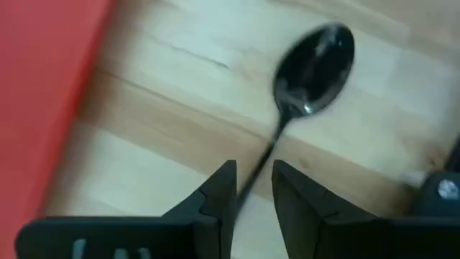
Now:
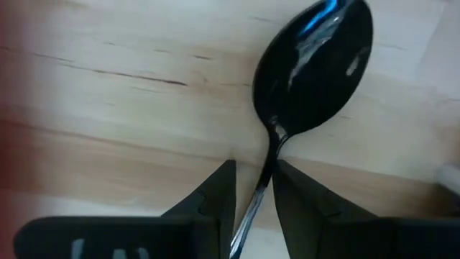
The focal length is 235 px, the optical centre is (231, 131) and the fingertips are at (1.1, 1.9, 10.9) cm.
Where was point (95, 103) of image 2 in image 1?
[164, 68]
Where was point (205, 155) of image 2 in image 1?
[230, 122]
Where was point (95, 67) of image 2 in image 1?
[173, 45]
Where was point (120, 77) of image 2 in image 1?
[186, 54]
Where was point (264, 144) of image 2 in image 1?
[274, 121]
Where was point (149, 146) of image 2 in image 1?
[192, 106]
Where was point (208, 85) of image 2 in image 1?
[244, 71]
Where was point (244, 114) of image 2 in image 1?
[265, 95]
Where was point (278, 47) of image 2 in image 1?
[292, 56]
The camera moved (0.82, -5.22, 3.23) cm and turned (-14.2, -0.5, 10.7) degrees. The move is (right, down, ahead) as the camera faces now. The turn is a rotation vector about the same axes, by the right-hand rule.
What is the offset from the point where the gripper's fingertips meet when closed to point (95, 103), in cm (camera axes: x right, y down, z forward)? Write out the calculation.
In image 1: (164, 68)
Lens distortion: small
Without the rotation = (164, 68) rotated by (14.2, 0.5, -10.7) degrees = (142, 16)
Disparity in y = 16 - 103 = -87 px
Pixels from centre = 16 - 131 = -115 px
Depth = (focal length * move down - pixels from centre * move ahead) / disparity = (235 * (-5.22) - (-115) * 3.23) / (-87) = (-1226.7 - (-371.45)) / (-87) = -855.25 / (-87) = 9.8 cm
Right of the camera = (x - centre x) * depth / focal length = (95 - 231) * 9.8 / 235 = -5.7 cm
Down from the camera = (y - centre y) * depth / focal length = (103 - 131) * 9.8 / 235 = -1.2 cm
From the fingertips = (right, down, depth) - fingertips = (-5.7, -1.2, 9.8) - (1.1, 1.9, 10.9) = (-6.8, -3.1, -1.1) cm
Between the fingers? no
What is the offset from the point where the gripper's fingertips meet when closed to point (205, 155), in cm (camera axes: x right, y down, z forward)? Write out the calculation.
In image 1: (230, 122)
Lens distortion: small
Without the rotation = (230, 122) rotated by (14.2, 0.5, -10.7) degrees = (225, 62)
Disparity in y = 62 - 155 = -93 px
Pixels from centre = 62 - 131 = -69 px
Depth = (focal length * move down - pixels from centre * move ahead) / disparity = (235 * (-5.22) - (-69) * 3.23) / (-93) = (-1226.7 - (-222.87)) / (-93) = -1003.83 / (-93) = 10.8 cm
Right of the camera = (x - centre x) * depth / focal length = (205 - 231) * 10.8 / 235 = -1.2 cm
Down from the camera = (y - centre y) * depth / focal length = (155 - 131) * 10.8 / 235 = 1.1 cm
From the fingertips = (right, down, depth) - fingertips = (-1.2, 1.1, 10.8) - (1.1, 1.9, 10.9) = (-2.3, -0.8, -0.1) cm
Between the fingers? maybe
